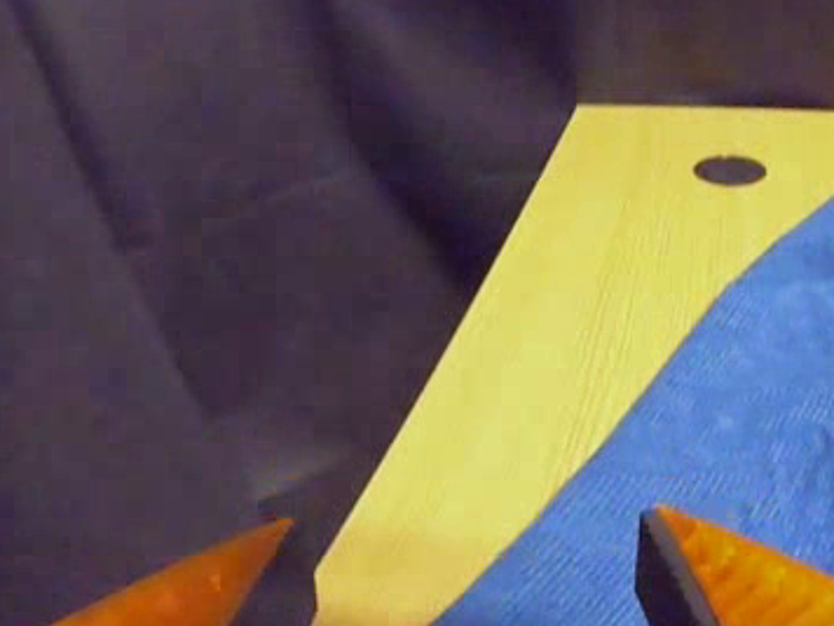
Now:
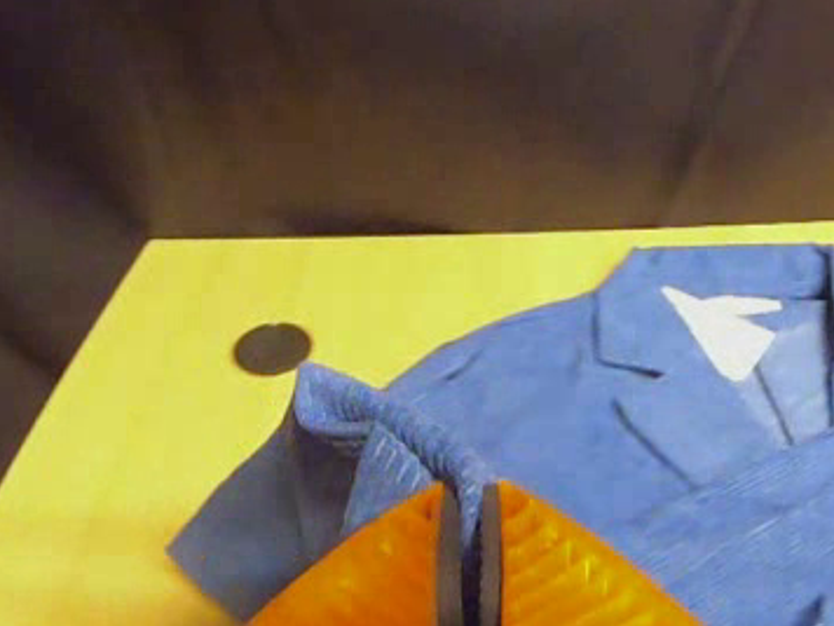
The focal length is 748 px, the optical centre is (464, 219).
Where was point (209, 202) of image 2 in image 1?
[639, 72]
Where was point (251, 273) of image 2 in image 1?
[690, 122]
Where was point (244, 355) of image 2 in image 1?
[706, 173]
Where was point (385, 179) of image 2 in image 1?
[812, 56]
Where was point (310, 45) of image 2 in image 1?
out of view
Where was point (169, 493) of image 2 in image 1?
[679, 254]
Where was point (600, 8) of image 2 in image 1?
out of view
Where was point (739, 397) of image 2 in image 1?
out of view
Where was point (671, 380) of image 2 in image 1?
out of view
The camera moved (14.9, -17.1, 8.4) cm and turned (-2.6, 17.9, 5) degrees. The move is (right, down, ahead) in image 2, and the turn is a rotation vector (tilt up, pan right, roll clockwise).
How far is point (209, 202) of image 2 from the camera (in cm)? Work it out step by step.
Match in image 1: (639, 72)
Lens distortion: too large to triangulate
Depth ≈ 56.0 cm
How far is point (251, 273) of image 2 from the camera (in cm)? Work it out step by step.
Match in image 1: (690, 122)
Lens distortion: too large to triangulate
Depth ≈ 54.8 cm
